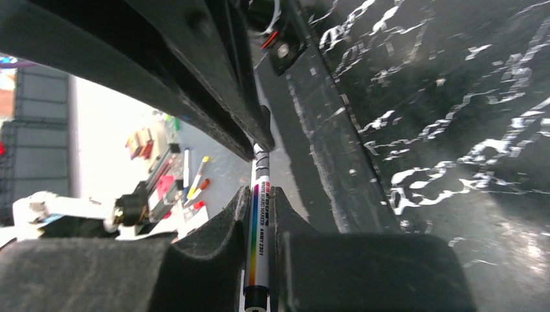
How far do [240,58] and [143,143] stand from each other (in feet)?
6.954

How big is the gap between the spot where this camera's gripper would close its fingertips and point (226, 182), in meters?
0.432

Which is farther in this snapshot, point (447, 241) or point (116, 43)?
point (447, 241)

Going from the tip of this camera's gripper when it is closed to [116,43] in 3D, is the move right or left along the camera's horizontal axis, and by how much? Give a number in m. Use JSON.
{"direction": "left", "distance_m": 0.047}

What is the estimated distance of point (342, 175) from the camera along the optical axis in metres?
0.347

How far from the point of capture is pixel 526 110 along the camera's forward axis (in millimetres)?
212

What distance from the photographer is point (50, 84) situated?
2.056 meters

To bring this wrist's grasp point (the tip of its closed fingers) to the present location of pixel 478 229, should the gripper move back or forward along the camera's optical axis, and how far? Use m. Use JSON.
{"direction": "forward", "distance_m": 0.086}

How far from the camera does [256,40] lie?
0.465 meters

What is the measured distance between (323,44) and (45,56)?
1.100 ft

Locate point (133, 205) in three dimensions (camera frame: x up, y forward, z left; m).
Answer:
(-0.149, 0.902, 0.459)

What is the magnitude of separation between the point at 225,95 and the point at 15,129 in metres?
2.395

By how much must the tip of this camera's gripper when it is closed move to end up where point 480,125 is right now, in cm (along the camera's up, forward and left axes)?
(4.6, 8.6, -18.1)

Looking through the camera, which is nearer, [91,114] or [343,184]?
[343,184]

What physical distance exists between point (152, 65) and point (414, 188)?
0.259 meters

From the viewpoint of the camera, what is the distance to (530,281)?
8.29 inches

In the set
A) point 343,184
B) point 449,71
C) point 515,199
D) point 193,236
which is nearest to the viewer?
point 193,236

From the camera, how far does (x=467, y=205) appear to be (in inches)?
9.53

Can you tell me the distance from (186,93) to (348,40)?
276 mm

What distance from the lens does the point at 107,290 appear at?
0.099 feet

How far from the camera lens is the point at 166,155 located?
2.680 feet

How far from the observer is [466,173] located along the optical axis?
0.243 meters

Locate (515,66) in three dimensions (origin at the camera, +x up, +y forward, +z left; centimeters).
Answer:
(7.2, 21.7, -18.8)

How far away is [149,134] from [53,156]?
0.621 metres

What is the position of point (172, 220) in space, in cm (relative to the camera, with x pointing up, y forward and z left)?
(-19.0, 86.7, 31.7)

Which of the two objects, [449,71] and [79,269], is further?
[449,71]

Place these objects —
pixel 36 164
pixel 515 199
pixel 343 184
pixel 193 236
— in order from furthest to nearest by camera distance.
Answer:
pixel 36 164 → pixel 343 184 → pixel 515 199 → pixel 193 236
